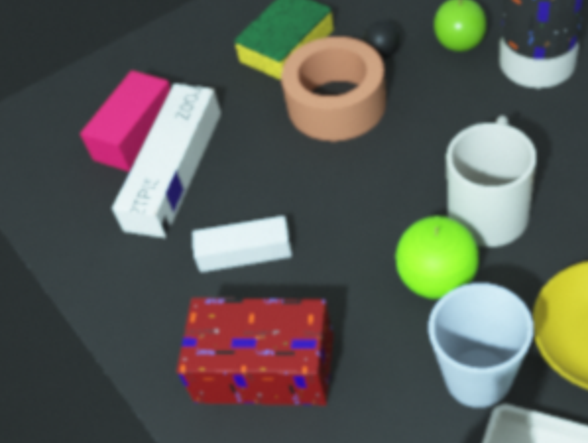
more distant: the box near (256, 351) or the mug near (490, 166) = the mug
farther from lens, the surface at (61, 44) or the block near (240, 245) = the surface at (61, 44)
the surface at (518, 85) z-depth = 1013 millimetres
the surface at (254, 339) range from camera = 783 millimetres
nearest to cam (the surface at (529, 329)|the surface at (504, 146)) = the surface at (529, 329)
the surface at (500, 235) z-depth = 868 millimetres
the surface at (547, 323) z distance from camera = 802 millimetres
